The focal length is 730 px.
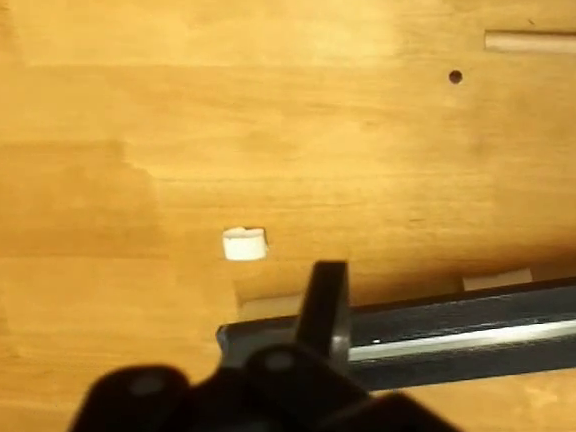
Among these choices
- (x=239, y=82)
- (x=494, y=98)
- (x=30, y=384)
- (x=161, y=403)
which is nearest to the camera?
(x=161, y=403)

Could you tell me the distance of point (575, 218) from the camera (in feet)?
1.669

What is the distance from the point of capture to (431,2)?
1.545ft

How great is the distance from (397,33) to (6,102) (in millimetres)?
290

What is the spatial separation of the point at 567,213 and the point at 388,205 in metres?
0.131

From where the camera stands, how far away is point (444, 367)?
1.700 feet

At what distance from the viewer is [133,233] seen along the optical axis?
0.598 metres

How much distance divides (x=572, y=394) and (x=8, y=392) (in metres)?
0.490

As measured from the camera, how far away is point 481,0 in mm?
463

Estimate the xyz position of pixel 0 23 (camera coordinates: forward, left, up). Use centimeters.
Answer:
(54.8, 19.5, 13.3)

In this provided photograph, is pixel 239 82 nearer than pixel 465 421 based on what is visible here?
Yes

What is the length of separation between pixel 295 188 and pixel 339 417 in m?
0.458

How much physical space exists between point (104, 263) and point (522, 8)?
376mm

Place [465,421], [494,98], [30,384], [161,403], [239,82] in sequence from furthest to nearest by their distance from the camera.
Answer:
1. [30,384]
2. [465,421]
3. [239,82]
4. [494,98]
5. [161,403]

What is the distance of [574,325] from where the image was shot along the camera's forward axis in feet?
1.587

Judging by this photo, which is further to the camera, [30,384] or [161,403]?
[30,384]

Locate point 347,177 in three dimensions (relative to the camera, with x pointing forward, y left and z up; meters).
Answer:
(0.536, -0.044, 0.028)

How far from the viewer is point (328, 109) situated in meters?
0.517

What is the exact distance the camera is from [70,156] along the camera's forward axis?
581mm

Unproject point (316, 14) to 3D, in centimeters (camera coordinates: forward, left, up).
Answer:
(49.2, -2.0, 13.4)

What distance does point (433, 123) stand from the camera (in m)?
0.504

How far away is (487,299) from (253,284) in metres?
0.193

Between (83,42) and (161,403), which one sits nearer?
(161,403)
